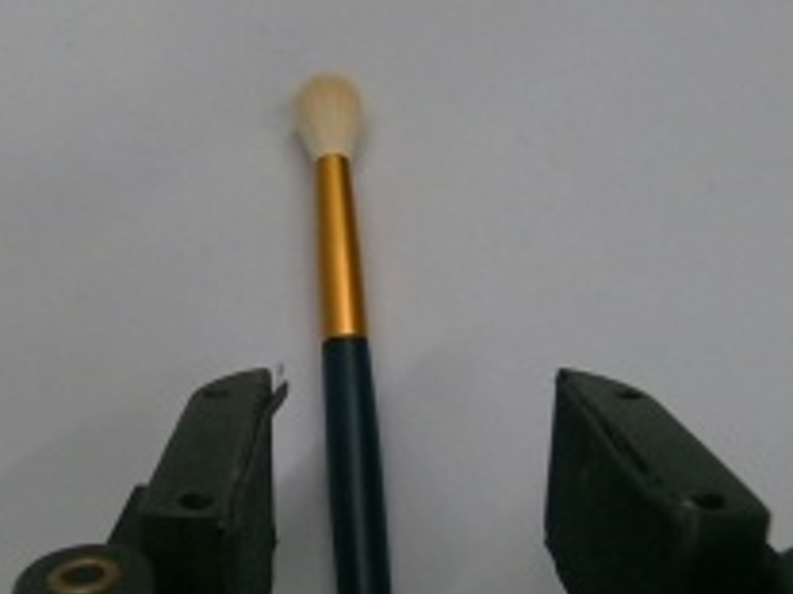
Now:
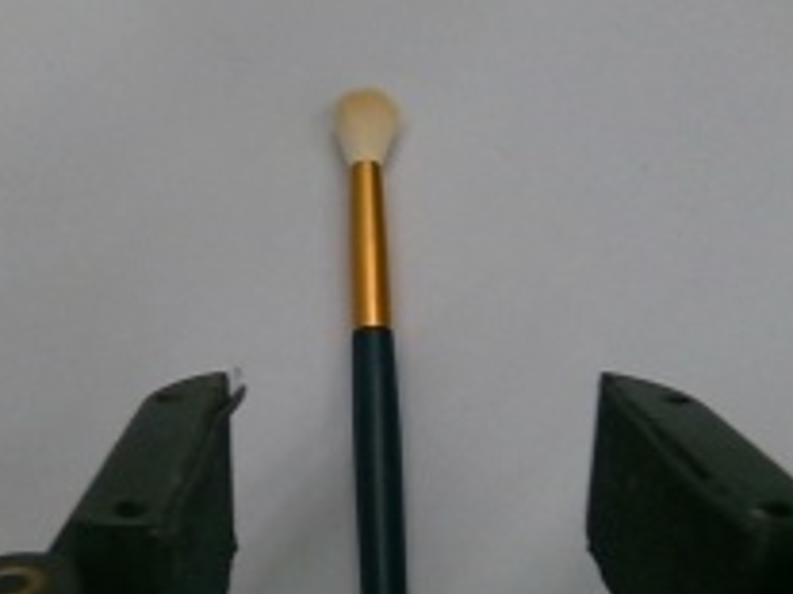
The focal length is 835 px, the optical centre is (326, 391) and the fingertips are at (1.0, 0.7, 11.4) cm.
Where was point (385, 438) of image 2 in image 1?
[362, 446]
